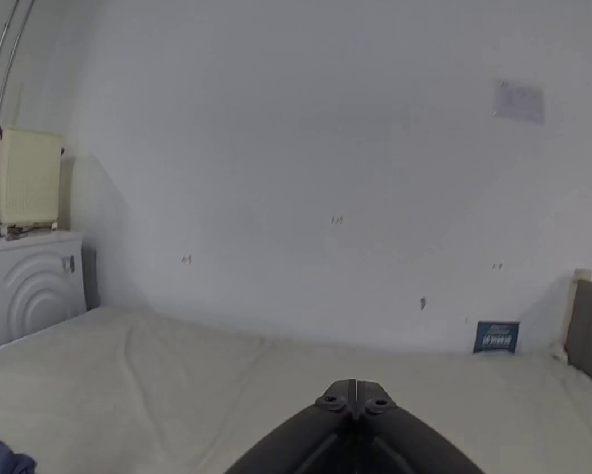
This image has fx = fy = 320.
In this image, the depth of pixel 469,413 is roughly sixty-three centimetres.
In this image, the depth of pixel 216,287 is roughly one hundred thirty-one centimetres.
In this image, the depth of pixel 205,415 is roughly sixty-six centimetres.
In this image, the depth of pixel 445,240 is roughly one hundred six centimetres.
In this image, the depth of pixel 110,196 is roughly one hundred forty-seven centimetres.
